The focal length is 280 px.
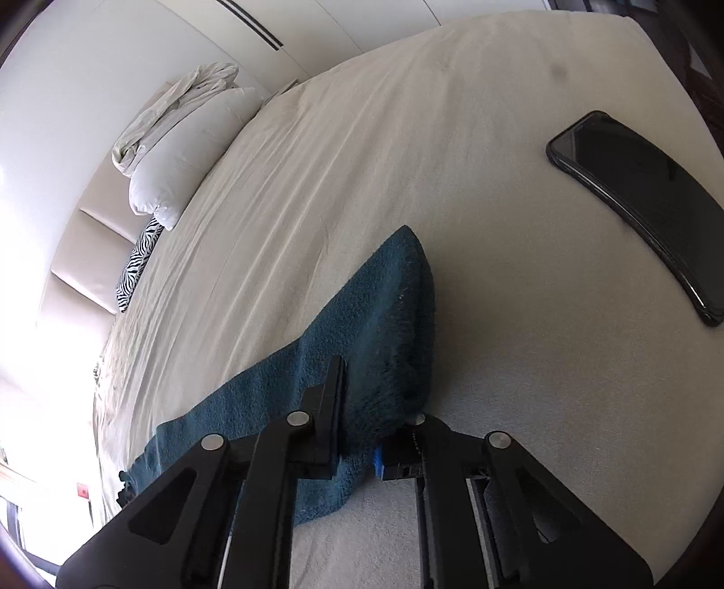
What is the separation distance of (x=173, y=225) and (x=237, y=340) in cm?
79.8

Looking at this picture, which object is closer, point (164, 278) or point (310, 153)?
point (310, 153)

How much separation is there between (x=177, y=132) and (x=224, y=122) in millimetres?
169

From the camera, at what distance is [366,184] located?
0.736 ft

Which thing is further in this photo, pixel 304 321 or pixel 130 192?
pixel 130 192

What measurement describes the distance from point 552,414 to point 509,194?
4.79 inches

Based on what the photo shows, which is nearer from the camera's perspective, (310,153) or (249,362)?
(249,362)

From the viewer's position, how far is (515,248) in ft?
0.416

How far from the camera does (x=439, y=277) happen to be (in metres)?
0.147

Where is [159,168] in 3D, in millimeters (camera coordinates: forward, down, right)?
(674, -392, -635)

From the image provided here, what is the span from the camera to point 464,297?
133 mm

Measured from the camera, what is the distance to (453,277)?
0.142 metres

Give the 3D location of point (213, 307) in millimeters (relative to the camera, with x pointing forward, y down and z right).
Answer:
(306, 20, -172)

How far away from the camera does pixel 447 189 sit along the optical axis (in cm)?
17.1

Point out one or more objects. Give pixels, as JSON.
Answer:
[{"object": "black phone", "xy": [643, 213]}]

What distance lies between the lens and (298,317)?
20.0 centimetres

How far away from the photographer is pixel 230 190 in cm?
49.4

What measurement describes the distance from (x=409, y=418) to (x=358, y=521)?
0.083 m
